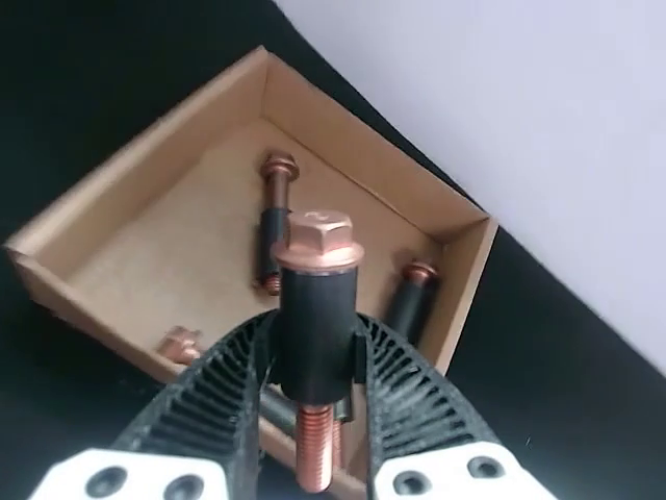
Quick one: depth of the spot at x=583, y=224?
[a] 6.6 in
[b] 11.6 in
b
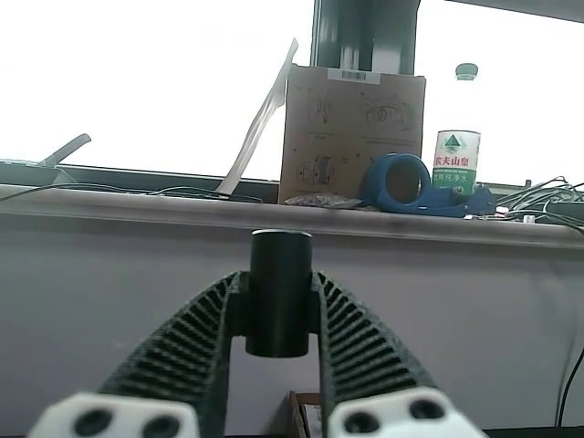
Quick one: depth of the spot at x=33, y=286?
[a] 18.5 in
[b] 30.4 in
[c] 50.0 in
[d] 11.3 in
a
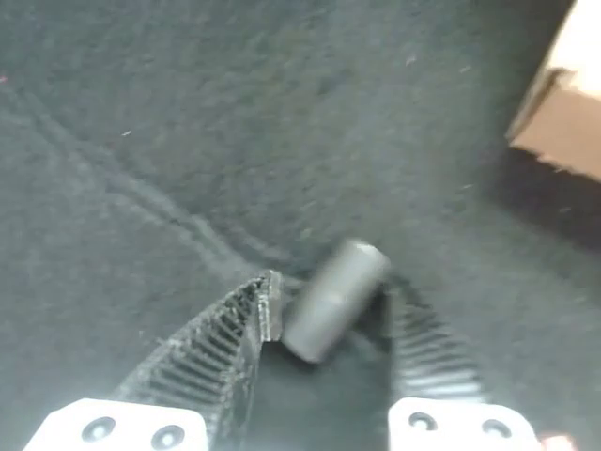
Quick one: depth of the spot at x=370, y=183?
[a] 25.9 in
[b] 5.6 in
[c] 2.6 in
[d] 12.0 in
b
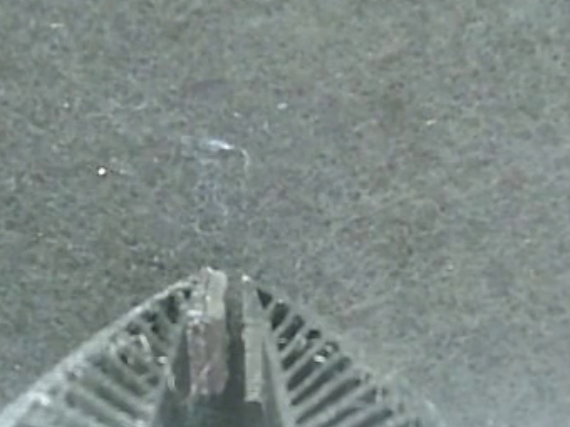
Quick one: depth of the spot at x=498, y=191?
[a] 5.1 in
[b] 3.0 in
a
